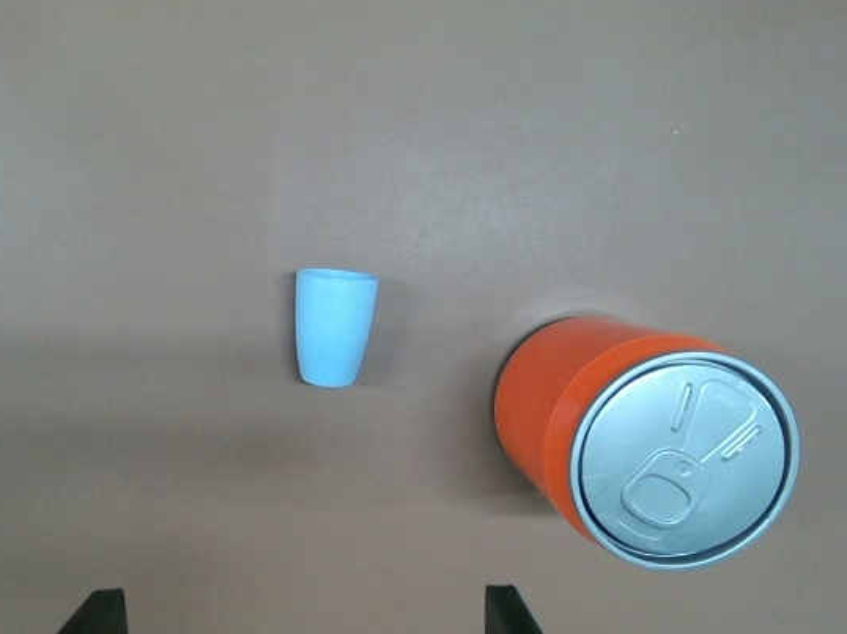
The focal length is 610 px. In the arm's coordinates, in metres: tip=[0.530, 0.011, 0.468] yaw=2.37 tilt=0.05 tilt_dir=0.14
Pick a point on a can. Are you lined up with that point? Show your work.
Can: pixel (655, 439)
Spot straight below the gripper: (346, 368)
Error right in the picture ~ 0.223 m
Error up in the picture ~ -0.031 m
Picture right, in the arm's axes = (cos(yaw), sin(yaw)) = (cos(2.37), sin(2.37)) = (-0.717, 0.697)
Picture up, in the arm's axes = (-sin(yaw), cos(yaw)) = (-0.697, -0.717)
Move = error right * picture right + error up * picture up = 0.223 * (-0.717, 0.697) + (-0.031) * (-0.697, -0.717) = (-0.138, 0.178) m
Target = tip + move = (0.530, 0.011) + (-0.138, 0.178) = (0.392, 0.189) m
Distance to move = sqrt((-0.138)**2 + 0.178**2) = 0.225 m
Lined up (within 0.02 m)? 0.225 >= 0.02, so no
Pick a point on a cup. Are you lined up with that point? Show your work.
Cup: pixel (334, 301)
Spot straight below the gripper: (346, 368)
Error right in the picture ~ -0.009 m
Error up in the picture ~ 0.065 m
Picture right, in the arm's axes = (cos(yaw), sin(yaw)) = (cos(2.37), sin(2.37)) = (-0.717, 0.697)
Picture up, in the arm's axes = (-sin(yaw), cos(yaw)) = (-0.697, -0.717)
Move = error right * picture right + error up * picture up = -0.009 * (-0.717, 0.697) + 0.065 * (-0.697, -0.717) = (-0.039, -0.053) m
Target = tip + move = (0.530, 0.011) + (-0.039, -0.053) = (0.491, -0.042) m
Distance to move = sqrt((-0.039)**2 + (-0.053)**2) = 0.066 m
Lined up (within 0.02 m)? 0.066 >= 0.02, so no
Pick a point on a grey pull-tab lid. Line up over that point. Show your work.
Grey pull-tab lid: pixel (684, 466)
Spot straight below the gripper: (346, 368)
Error right in the picture ~ 0.245 m
Error up in the picture ~ -0.051 m
Picture right, in the arm's axes = (cos(yaw), sin(yaw)) = (cos(2.37), sin(2.37)) = (-0.717, 0.697)
Picture up, in the arm's axes = (-sin(yaw), cos(yaw)) = (-0.697, -0.717)
Move = error right * picture right + error up * picture up = 0.245 * (-0.717, 0.697) + (-0.051) * (-0.697, -0.717) = (-0.140, 0.207) m
Target = tip + move = (0.530, 0.011) + (-0.140, 0.207) = (0.390, 0.218) m
Distance to move = sqrt((-0.140)**2 + 0.207**2) = 0.250 m
Lined up before moving (within 0.02 m)? 0.250 >= 0.02, so no
